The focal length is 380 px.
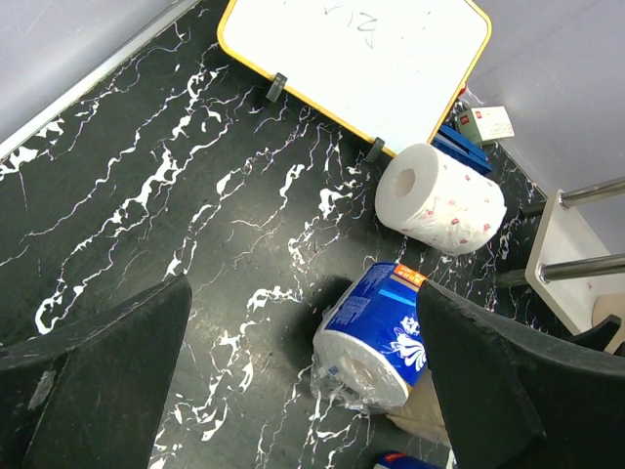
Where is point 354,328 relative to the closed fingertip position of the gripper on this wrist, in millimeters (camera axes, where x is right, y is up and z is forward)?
(46, -64, 196)

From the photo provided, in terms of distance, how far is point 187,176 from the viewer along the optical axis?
15.02 inches

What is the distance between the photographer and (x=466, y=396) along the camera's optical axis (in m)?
0.101

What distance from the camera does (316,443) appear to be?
388mm

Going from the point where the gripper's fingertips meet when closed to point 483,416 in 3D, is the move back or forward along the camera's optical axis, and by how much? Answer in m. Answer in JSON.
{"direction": "back", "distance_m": 0.058}

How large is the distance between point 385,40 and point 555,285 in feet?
1.384

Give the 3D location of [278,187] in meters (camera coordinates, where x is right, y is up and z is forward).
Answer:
(-0.030, 0.056, 0.432)

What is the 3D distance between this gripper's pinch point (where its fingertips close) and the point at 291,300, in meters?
0.265

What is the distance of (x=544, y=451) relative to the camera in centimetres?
7.0

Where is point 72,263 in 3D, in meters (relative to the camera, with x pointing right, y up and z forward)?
(-0.194, -0.022, 0.316)

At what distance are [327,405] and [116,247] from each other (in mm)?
263

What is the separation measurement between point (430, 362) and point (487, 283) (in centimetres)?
51.1

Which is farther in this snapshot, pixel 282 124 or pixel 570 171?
pixel 570 171

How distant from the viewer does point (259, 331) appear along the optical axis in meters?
0.384

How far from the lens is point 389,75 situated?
0.464m

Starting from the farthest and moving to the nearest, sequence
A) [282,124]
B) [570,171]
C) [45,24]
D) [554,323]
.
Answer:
[570,171] > [554,323] > [282,124] > [45,24]

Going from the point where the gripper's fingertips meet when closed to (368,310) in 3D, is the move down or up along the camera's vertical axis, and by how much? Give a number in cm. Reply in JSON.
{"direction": "down", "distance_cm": 4.9}

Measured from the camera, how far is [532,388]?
2.80 inches

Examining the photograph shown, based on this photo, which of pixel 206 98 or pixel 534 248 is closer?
pixel 206 98

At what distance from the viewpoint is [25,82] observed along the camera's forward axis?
0.311 meters

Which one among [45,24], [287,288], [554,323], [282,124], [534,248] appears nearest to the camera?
[45,24]

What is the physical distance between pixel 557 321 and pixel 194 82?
684 mm

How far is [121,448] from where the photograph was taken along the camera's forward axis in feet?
0.316

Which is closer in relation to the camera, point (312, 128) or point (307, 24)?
point (307, 24)

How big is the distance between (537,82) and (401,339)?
523 millimetres

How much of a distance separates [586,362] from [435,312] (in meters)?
0.059

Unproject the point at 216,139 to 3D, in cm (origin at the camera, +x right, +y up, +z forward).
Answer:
(-9.5, 10.4, 40.6)
